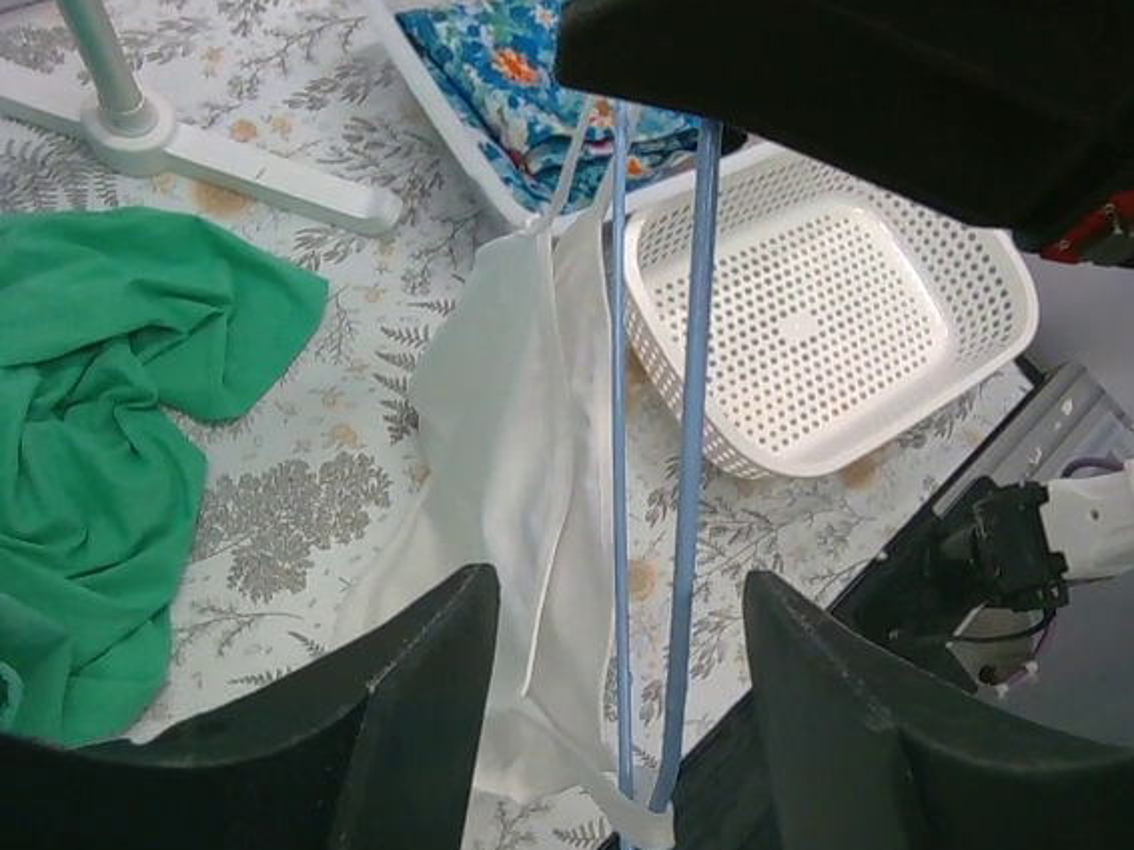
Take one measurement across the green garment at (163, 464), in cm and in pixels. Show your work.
True span ≈ 30.3 cm
Edge pixels: (163, 213), (163, 682)
Apparent span = 682 − 213 = 469 px
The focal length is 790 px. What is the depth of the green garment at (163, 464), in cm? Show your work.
Distance from the camera = focal length × true span ÷ apparent span = 790 × 30.3 ÷ 469 = 51.0 cm
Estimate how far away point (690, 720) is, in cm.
55.2
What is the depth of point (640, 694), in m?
0.548
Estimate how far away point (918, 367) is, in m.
0.711
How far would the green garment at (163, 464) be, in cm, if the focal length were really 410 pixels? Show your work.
Distance from the camera = focal length × true span ÷ apparent span = 410 × 30.3 ÷ 469 = 26.5 cm
